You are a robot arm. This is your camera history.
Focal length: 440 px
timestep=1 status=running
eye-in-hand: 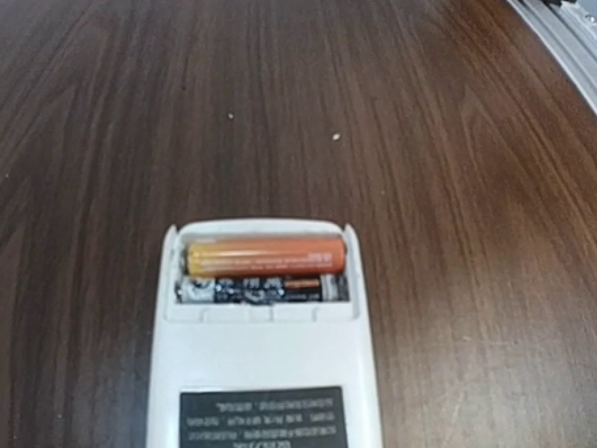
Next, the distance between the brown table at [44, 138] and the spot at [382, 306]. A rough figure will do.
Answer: The distance is about 149 millimetres.
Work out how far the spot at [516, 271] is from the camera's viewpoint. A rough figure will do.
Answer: It's 138 millimetres away.
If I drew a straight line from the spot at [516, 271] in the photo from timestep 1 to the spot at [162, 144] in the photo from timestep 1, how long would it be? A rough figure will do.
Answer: They're about 137 millimetres apart.
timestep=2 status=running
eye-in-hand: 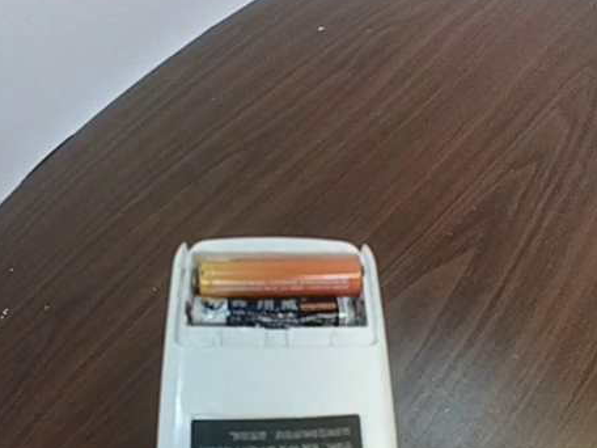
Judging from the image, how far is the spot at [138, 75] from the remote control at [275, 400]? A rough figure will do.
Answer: Estimated: 509 millimetres.
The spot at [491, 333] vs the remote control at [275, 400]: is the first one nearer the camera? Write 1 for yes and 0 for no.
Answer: 0
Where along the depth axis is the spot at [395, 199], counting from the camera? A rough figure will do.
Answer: Depth: 274 millimetres.
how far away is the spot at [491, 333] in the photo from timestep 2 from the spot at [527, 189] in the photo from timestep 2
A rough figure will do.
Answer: My estimate is 101 millimetres.
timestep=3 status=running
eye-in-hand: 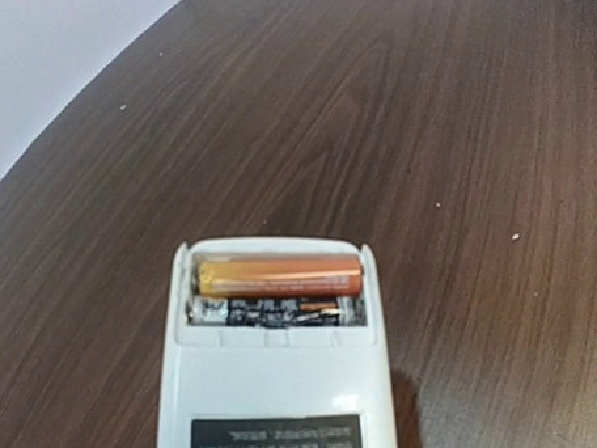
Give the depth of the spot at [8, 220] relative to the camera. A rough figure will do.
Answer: The spot at [8, 220] sits about 378 millimetres away.
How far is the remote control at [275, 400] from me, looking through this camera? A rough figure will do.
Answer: I'd estimate 91 millimetres.
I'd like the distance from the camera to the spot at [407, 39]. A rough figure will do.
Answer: It's about 330 millimetres away.
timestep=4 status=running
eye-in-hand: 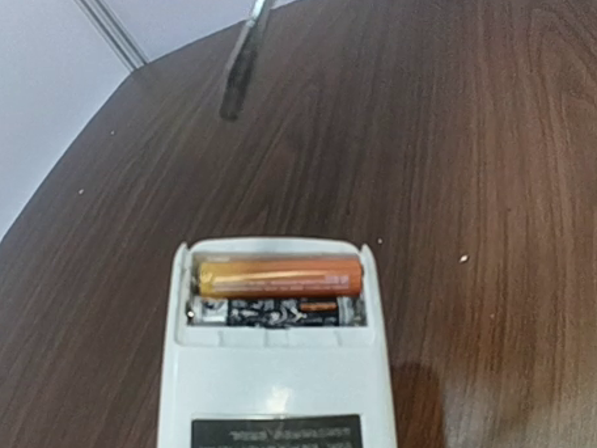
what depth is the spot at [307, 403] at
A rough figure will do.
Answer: The camera is 91 millimetres from the spot at [307, 403].
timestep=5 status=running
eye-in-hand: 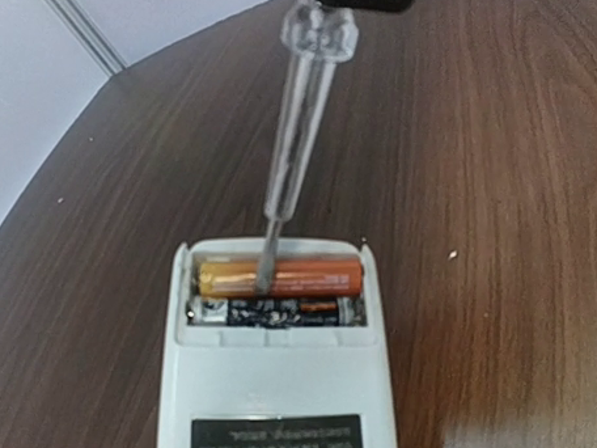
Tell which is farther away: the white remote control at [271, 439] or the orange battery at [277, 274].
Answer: The orange battery is the farther one.
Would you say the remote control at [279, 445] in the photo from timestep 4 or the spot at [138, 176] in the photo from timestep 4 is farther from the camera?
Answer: Farther: the spot at [138, 176] in the photo from timestep 4
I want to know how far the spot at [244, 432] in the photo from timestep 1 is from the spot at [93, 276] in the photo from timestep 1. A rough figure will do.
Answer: ~72 millimetres
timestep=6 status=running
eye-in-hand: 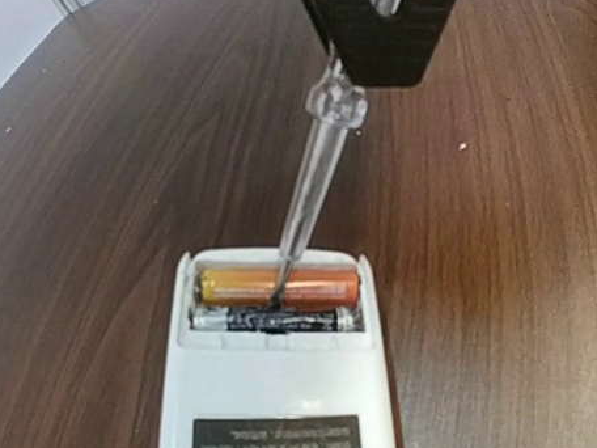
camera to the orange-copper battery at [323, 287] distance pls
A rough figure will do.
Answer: Roughly 116 millimetres from the viewpoint.
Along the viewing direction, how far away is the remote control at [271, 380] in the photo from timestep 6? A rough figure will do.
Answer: About 95 millimetres.
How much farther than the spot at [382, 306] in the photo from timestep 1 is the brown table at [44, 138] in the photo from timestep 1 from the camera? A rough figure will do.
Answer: by 34 millimetres
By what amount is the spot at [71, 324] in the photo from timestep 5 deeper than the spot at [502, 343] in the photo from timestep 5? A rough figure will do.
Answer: About 123 millimetres further away.
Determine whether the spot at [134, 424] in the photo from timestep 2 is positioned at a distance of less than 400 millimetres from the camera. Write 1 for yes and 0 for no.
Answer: 1
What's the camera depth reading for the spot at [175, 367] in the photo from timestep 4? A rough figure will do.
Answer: 93 millimetres.
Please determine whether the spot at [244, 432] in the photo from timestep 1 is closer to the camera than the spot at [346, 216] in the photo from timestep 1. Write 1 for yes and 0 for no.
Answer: 1
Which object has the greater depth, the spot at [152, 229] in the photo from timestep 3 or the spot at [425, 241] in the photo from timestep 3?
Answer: I think the spot at [152, 229] in the photo from timestep 3.
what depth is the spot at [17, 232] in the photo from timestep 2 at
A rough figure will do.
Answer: About 381 millimetres.
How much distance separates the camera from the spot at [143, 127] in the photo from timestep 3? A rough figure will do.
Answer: The spot at [143, 127] in the photo from timestep 3 sits about 383 millimetres away.
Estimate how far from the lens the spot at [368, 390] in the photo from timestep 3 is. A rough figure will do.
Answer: About 94 millimetres from the camera.
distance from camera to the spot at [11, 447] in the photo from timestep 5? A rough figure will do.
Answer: It's about 210 millimetres away.
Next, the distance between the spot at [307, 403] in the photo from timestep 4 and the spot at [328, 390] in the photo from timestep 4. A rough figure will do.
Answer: About 6 millimetres.
